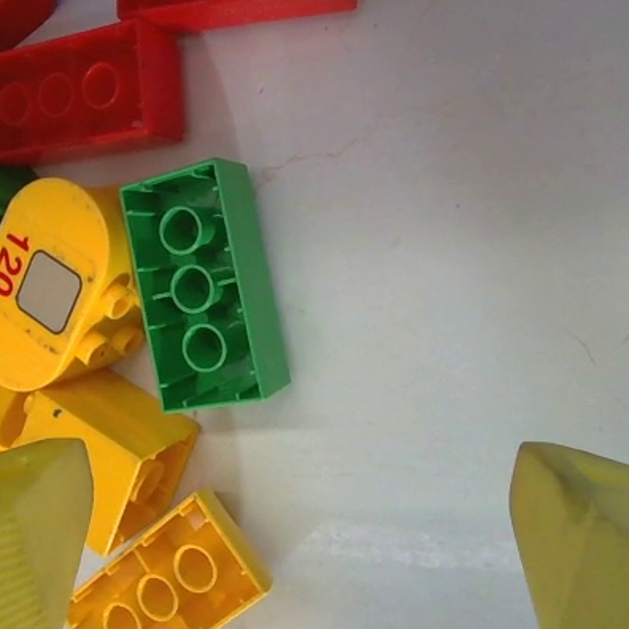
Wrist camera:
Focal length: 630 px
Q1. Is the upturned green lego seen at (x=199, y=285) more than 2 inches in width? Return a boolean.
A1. false

